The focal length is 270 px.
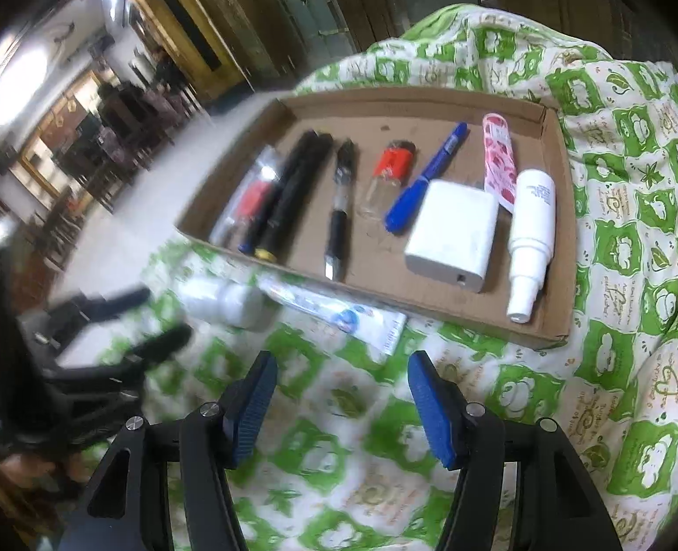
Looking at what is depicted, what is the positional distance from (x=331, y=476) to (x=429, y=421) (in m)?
0.083

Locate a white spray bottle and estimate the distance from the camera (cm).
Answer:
(530, 229), 12.0 cm

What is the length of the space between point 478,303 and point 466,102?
7.28 inches

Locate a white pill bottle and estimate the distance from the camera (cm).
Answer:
[226, 301], 16.4 cm

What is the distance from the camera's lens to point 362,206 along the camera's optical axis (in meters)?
0.192

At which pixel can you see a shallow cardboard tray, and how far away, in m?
[468,323], 0.120 m

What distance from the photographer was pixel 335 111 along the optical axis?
263 millimetres

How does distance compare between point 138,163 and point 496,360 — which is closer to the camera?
point 496,360

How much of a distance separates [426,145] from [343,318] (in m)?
0.161

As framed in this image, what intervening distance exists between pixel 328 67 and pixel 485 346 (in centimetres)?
36.0

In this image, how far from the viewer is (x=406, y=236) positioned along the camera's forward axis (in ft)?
0.561

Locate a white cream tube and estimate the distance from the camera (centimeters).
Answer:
(337, 316), 16.4 centimeters

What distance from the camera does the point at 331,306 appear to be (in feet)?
0.553

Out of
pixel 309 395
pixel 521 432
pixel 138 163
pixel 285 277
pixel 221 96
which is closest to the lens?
pixel 521 432

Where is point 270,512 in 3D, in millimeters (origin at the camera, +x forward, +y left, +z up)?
(113, 42, -144)

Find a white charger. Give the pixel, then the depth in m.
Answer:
(452,233), 0.134 m

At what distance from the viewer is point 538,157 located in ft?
0.543

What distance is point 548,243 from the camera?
114 millimetres

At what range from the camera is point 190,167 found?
5.473 ft

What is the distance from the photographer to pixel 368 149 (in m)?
0.222

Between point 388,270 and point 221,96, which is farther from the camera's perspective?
point 221,96

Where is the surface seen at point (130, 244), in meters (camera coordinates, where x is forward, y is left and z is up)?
(1.525, 1.516, 0.245)
